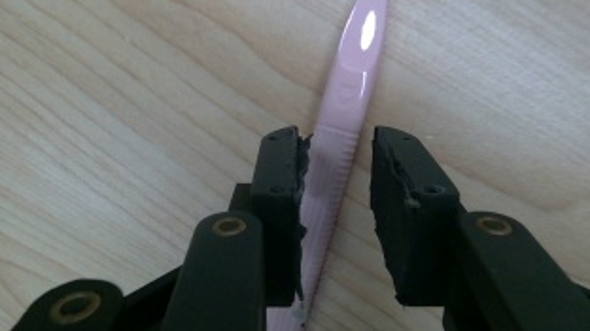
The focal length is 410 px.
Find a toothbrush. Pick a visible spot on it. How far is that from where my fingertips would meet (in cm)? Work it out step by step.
Where the fingertips would meet: at (336, 163), depth ≈ 11.2 cm
Toothbrush: at (352, 76), depth ≈ 11.7 cm
Forward = object depth − fingertip depth = 11.7 − 11.2 = 0.5 cm
Right of the fingertips ≈ 0.5 cm
Down from the fingertips ≈ -2.4 cm
Total distance = √(forward² + right² + down²) = √(0.5² + 0.5² + (-2.4)²) = 2.5 cm
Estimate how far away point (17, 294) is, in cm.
14.4
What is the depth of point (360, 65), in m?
0.12
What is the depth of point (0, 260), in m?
0.14
